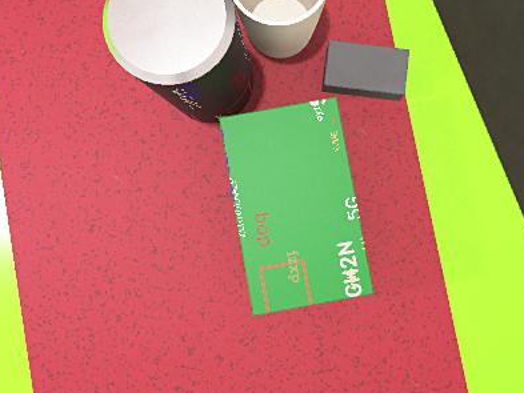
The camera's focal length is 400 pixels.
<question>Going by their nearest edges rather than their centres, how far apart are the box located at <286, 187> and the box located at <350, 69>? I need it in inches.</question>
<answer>about 0.8 inches</answer>
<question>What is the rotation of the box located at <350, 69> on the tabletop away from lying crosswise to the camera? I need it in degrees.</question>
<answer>about 7 deg</answer>
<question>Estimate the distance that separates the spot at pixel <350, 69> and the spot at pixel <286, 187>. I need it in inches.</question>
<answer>about 4.4 inches</answer>
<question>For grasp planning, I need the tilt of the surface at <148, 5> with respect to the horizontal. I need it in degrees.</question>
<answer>about 0 deg</answer>
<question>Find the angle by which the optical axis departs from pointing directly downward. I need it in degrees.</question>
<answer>about 4 deg</answer>
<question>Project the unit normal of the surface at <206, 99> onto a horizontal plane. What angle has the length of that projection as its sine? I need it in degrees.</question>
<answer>about 90 deg</answer>
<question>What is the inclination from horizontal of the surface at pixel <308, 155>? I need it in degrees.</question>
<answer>about 0 deg</answer>
